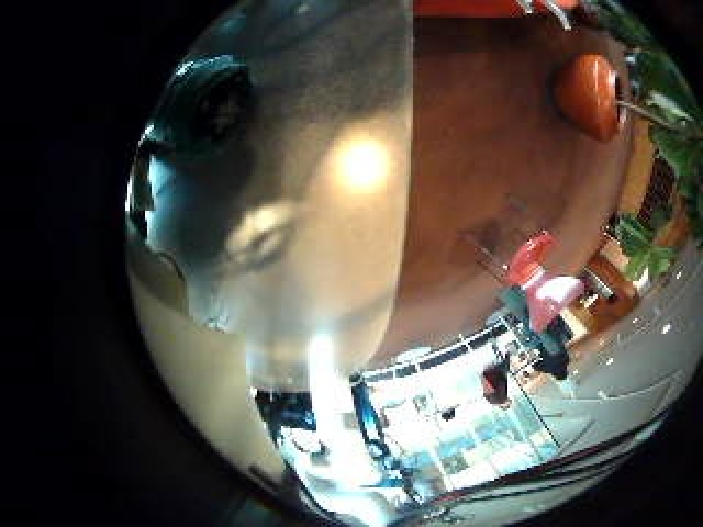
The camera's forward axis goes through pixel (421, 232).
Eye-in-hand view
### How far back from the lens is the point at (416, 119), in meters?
0.694 meters

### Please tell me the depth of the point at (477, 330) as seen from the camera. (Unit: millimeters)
2917 millimeters

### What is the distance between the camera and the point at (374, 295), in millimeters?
78 millimeters

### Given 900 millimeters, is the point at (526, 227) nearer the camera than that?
No

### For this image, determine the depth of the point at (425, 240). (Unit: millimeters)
1122 millimeters

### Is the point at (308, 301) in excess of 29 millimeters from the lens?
Yes

